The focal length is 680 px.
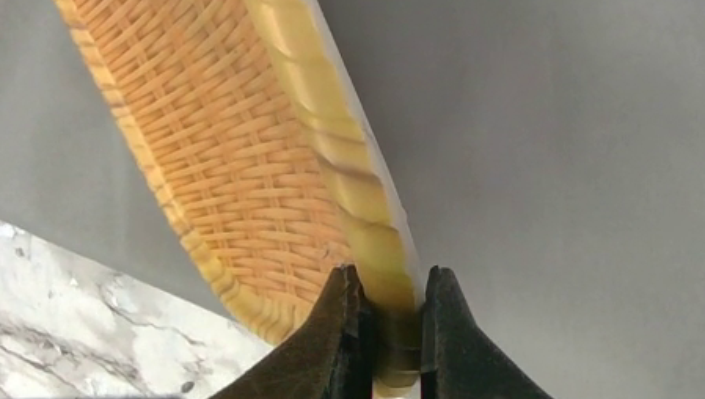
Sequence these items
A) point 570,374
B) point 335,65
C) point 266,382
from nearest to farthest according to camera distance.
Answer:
point 266,382, point 335,65, point 570,374

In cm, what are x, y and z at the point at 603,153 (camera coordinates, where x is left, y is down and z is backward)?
(-8.8, -1.6, -23.1)

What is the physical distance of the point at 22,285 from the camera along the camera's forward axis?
0.37m

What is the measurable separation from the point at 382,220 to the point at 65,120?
0.767ft

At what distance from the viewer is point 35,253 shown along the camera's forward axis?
35.3cm

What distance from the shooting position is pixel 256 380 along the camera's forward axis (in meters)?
0.09

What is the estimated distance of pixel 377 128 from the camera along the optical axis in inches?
10.09

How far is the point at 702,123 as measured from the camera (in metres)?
0.21

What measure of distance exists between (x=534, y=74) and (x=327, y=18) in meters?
0.08

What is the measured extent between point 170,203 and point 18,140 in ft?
0.32

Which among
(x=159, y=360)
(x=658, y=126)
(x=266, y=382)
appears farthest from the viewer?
(x=159, y=360)

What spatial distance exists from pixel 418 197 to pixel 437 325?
16.1cm

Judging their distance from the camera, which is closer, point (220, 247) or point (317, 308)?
point (317, 308)

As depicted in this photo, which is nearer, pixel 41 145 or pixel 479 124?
pixel 479 124

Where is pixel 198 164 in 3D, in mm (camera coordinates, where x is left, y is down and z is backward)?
(54, -13, -249)

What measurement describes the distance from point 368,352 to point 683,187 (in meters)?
0.17

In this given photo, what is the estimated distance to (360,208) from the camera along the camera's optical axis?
11.8 cm

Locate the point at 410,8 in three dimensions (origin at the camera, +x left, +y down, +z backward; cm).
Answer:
(-2.0, -6.5, -23.2)

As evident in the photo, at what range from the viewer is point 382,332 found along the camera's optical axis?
103mm

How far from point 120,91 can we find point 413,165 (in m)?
0.11

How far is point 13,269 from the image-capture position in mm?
363

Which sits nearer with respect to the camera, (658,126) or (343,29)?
(658,126)

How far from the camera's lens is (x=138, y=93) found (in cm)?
25.0
